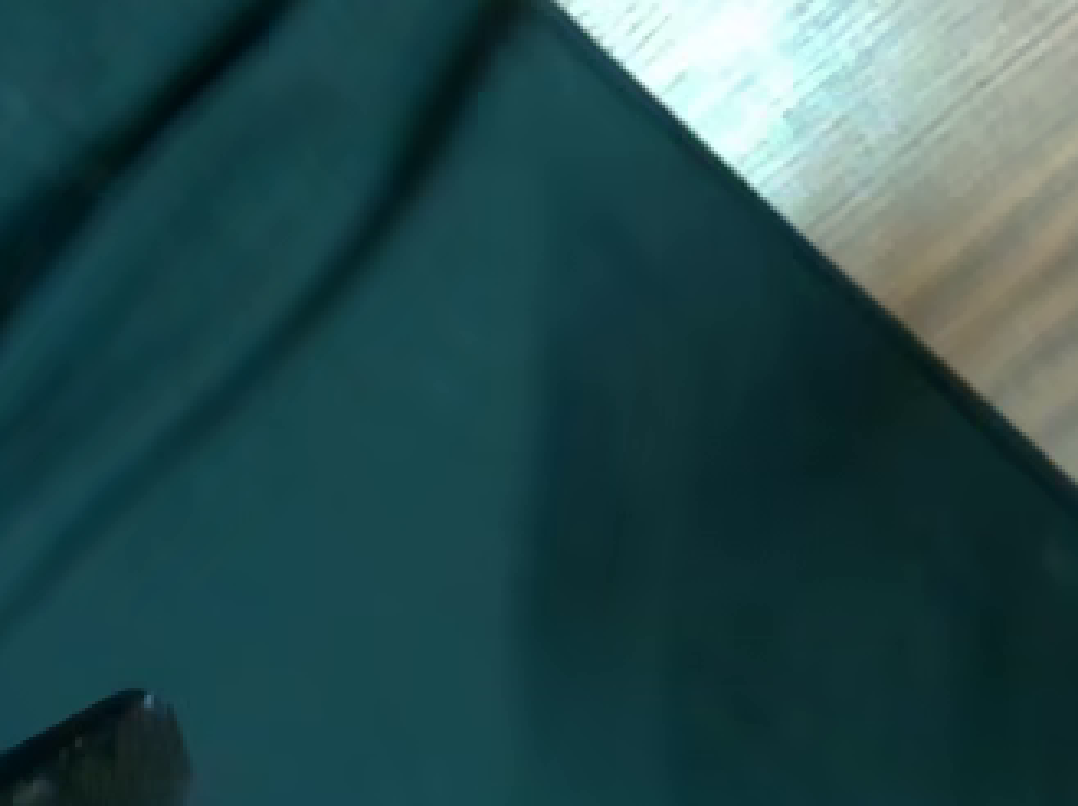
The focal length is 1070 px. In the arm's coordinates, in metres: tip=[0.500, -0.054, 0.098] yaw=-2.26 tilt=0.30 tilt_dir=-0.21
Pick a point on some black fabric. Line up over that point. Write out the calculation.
Black fabric: at (253, 368)
Spot straight below the gripper: (761, 467)
Gap right in the picture: about -0.099 m
Gap up in the picture: about 0.015 m
Picture right, in the arm's axes = (cos(yaw), sin(yaw)) = (cos(-2.26), sin(-2.26)) = (-0.636, -0.772)
Picture up, in the arm's axes = (-sin(yaw), cos(yaw)) = (0.772, -0.636)
Move = gap right * picture right + gap up * picture up = -0.099 * (-0.636, -0.772) + 0.015 * (0.772, -0.636) = (0.075, 0.067) m
Goal = tip + move = (0.500, -0.054) + (0.075, 0.067) = (0.575, 0.013) m
Length of the move = sqrt(0.075^2 + 0.067^2) = 0.101 m
Lined up before moving (within 0.02 m)? 0.101 >= 0.02, so no
